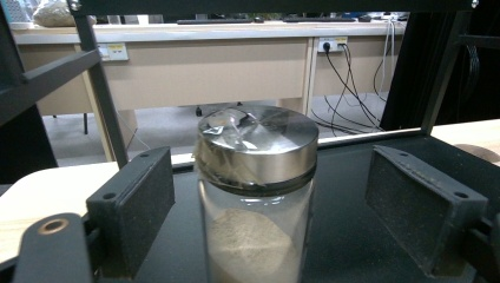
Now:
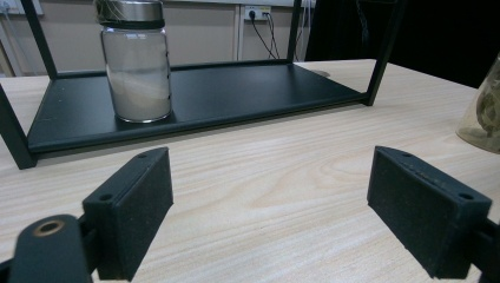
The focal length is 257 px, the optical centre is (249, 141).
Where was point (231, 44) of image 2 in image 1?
[302, 78]
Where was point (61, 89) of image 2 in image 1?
hidden
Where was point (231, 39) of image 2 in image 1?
[303, 72]
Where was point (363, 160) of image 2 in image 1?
out of view
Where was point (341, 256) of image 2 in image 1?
out of view
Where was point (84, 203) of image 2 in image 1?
on the gripper
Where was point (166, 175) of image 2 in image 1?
on the gripper
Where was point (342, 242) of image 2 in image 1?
out of view
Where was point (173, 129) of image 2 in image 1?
out of view
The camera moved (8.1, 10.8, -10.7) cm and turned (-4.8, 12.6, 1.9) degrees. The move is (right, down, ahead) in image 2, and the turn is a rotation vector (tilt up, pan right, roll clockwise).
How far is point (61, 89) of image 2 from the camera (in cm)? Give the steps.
Same point in image 1: hidden, so can't triangulate
Depth by eye ≈ 31.2 cm
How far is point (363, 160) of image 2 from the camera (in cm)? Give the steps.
Same point in image 1: out of view, so can't triangulate
Depth by eye ≈ 23.8 cm
